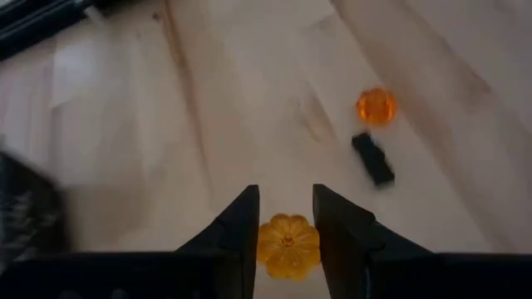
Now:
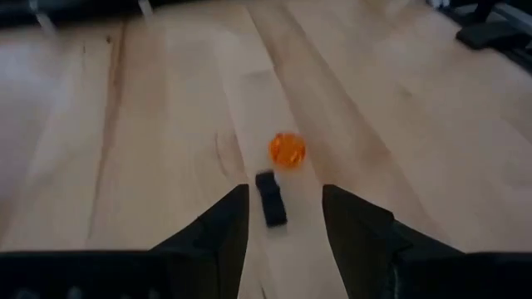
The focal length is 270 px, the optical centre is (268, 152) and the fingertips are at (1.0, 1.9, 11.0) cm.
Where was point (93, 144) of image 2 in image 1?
[184, 128]
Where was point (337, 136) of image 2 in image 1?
[428, 80]
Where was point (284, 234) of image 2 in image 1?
[395, 191]
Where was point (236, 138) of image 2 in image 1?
[318, 100]
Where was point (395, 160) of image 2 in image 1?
[500, 96]
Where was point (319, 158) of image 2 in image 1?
[411, 108]
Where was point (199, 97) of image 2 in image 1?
[267, 62]
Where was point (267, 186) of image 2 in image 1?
[368, 149]
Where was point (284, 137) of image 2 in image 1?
[372, 93]
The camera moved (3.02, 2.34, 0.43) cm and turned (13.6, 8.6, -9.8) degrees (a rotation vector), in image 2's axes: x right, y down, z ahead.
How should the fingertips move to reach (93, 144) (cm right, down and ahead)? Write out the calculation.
Same point in image 1: (184, 128)
Lens distortion: small
Without the rotation = (184, 128) rotated by (-13.6, -8.6, 9.8) degrees = (137, 174)
Disparity in x = 137 - 93 = 44 px
Pixels from centre = 137 - 268 = -131 px
Depth = (focal length × move right - pixels from centre × move ahead) / disparity = (270 × 3.02 - (-131) × 0.43) / 44 = (815.4 - (-56.33)) / 44 = 871.73 / 44 = 19.8 cm
Right of the camera = (x - centre x) × depth / focal length = (93 - 268) × 19.8 / 270 = -12.8 cm
Down from the camera = (y - centre y) × depth / focal length = (144 - 152) × 19.8 / 270 = -0.6 cm
Offset = (right, down, depth) - fingertips = (-12.8, -0.6, 19.8) - (1.0, 1.9, 11.0) = (-13.8, -2.5, 8.8) cm
If I closed now, would that point be between the fingertips? no
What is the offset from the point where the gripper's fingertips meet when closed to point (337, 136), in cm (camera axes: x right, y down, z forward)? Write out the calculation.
Same point in image 1: (428, 80)
Lens distortion: small
Without the rotation = (428, 80) rotated by (-13.6, -8.6, 9.8) degrees = (378, 170)
Disparity in x = 378 - 337 = 41 px
Pixels from centre = 378 - 268 = 110 px
Depth = (focal length × move right - pixels from centre × move ahead) / disparity = (270 × 3.02 - 110 × 0.43) / 41 = (815.4 - 47.3) / 41 = 768.1 / 41 = 18.7 cm
Right of the camera = (x - centre x) × depth / focal length = (337 - 268) × 18.7 / 270 = 4.8 cm
Down from the camera = (y - centre y) × depth / focal length = (136 - 152) × 18.7 / 270 = -1.1 cm
Offset = (right, down, depth) - fingertips = (4.8, -1.1, 18.7) - (1.0, 1.9, 11.0) = (3.8, -3.0, 7.7) cm
If I closed now, would that point be between the fingertips? no
